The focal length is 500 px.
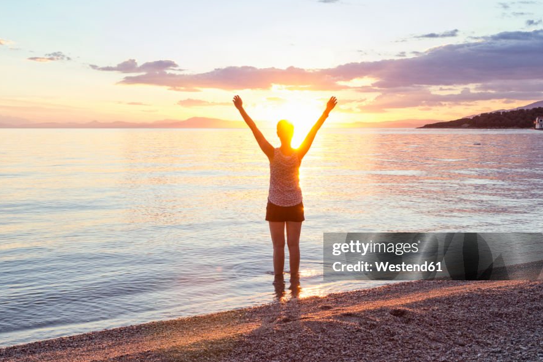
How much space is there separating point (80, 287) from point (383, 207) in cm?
1286

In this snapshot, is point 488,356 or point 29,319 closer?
point 488,356

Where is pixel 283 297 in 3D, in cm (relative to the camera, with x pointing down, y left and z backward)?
(203, -21, -860)

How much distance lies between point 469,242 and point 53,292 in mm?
10181

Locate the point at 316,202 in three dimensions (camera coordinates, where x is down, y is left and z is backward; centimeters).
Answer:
(93, -193, -2119)

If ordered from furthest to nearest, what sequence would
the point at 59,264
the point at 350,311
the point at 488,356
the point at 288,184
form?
the point at 59,264
the point at 288,184
the point at 350,311
the point at 488,356

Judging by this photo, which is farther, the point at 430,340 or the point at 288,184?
the point at 288,184

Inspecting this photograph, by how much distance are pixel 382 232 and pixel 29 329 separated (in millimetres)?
9991

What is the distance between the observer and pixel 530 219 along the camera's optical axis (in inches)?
639

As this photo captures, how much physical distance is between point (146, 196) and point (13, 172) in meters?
15.2

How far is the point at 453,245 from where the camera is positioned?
506 inches

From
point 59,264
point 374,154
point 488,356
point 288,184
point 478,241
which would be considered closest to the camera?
point 488,356

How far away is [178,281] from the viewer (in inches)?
384

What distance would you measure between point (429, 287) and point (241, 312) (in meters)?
3.54

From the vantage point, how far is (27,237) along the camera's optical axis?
14.0 meters

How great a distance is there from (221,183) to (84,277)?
62.9ft

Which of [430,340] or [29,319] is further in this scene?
[29,319]

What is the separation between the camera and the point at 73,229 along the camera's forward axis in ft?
49.8

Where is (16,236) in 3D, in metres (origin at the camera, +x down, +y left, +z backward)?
(1.59, 7.31, -14.07)

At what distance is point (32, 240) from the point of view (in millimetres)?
13406

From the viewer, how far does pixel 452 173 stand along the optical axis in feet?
112

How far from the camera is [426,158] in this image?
52196 mm

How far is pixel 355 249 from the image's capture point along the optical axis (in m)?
12.9
